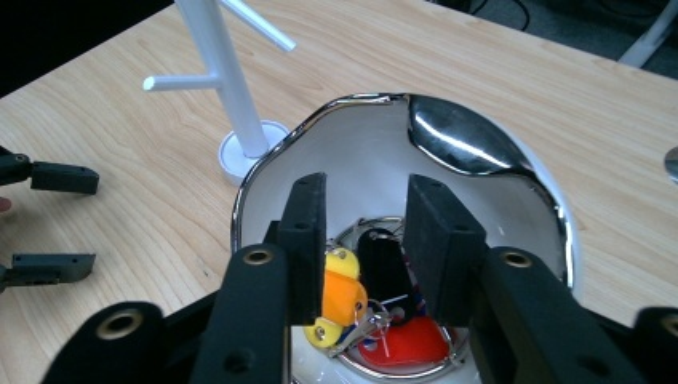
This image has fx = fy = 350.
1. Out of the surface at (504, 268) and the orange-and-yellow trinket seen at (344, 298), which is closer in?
the surface at (504, 268)
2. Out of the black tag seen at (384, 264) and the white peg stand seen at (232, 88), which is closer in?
the black tag
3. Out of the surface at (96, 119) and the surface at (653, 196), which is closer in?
the surface at (653, 196)
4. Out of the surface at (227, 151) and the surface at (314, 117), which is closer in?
the surface at (314, 117)
